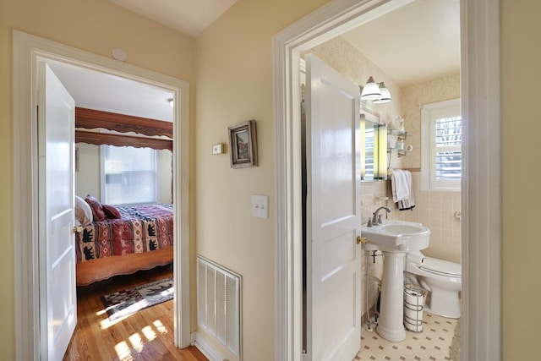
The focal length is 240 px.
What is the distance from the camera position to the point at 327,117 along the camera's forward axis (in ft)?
4.65

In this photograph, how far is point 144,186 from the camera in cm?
549

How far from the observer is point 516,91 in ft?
2.20

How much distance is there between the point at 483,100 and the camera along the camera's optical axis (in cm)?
70

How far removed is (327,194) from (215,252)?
927mm

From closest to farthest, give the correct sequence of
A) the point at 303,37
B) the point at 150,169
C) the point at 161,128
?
the point at 303,37
the point at 161,128
the point at 150,169

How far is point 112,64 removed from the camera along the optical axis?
1.52 meters

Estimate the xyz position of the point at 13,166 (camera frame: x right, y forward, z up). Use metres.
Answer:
(-1.31, 1.21, 0.07)

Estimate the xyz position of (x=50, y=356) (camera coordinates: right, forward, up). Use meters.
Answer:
(-1.36, 1.48, -1.09)

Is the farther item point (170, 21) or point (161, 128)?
point (161, 128)

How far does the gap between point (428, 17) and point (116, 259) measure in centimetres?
389

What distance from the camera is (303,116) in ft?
4.84

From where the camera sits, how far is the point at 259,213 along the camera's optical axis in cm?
138

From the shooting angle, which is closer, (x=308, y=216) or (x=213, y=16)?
(x=308, y=216)

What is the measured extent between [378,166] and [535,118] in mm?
1661

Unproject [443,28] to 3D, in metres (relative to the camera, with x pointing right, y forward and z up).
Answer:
(1.30, 1.79, 1.14)

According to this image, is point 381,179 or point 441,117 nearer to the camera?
point 381,179

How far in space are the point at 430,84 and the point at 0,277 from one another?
154 inches

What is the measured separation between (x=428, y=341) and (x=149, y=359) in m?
2.20

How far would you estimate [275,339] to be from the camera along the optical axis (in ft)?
4.19

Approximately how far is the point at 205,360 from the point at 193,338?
8.7 inches

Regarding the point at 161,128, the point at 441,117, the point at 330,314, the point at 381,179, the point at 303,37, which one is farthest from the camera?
the point at 161,128

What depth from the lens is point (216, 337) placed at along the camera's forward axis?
1.72 metres
